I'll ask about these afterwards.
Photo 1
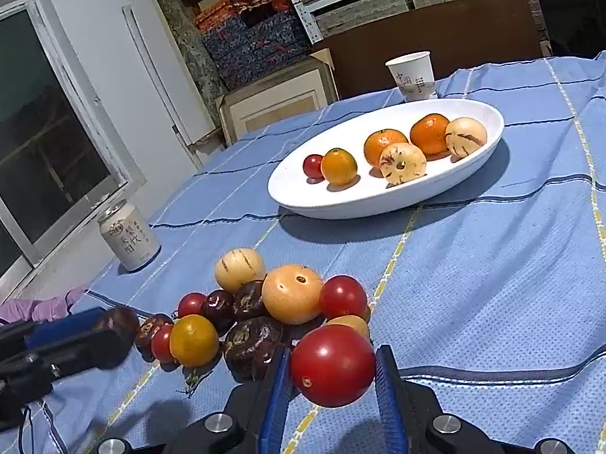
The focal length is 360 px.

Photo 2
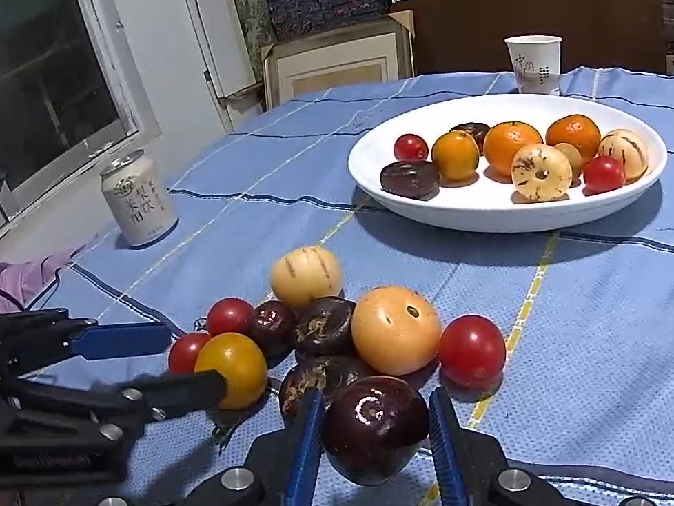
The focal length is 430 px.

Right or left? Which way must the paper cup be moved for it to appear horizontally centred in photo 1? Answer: left
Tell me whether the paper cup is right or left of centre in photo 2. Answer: right
